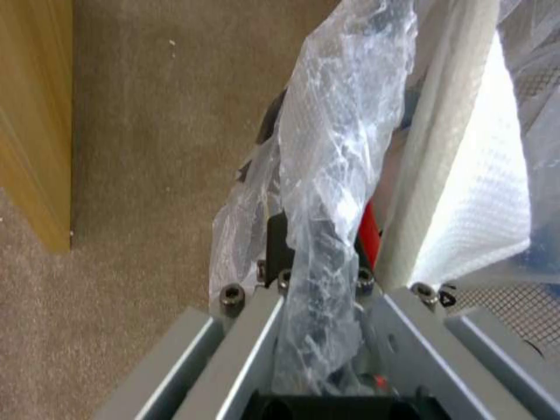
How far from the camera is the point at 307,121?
0.119 meters

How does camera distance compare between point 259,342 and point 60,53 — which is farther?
point 60,53

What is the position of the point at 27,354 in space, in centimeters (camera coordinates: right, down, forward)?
(-33.6, 14.2, 37.7)

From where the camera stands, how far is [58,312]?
403mm

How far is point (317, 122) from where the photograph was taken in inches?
4.52

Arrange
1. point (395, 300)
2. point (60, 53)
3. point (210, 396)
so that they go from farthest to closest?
point (60, 53) > point (395, 300) > point (210, 396)

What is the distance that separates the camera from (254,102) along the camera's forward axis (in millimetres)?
657

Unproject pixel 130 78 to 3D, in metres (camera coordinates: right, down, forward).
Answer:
(-0.290, -0.197, 0.555)

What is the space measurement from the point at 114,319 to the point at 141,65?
37.5 centimetres

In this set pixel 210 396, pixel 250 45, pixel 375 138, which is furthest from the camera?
pixel 250 45

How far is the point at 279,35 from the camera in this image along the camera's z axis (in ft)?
2.494

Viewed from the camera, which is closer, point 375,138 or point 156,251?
point 375,138

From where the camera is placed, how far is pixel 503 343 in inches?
2.78

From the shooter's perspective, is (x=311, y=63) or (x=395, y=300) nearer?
(x=395, y=300)

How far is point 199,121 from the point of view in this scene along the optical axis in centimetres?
58.5

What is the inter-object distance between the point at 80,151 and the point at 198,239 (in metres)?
0.226

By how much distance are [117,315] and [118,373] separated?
0.062 m

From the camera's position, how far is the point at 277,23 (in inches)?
30.42

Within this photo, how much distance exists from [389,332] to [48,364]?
18.62 inches

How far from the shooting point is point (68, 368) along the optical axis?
390mm

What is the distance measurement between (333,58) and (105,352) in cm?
45.0

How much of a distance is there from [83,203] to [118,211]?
0.170 feet

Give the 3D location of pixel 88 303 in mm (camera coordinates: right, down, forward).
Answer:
(-283, 102, 421)
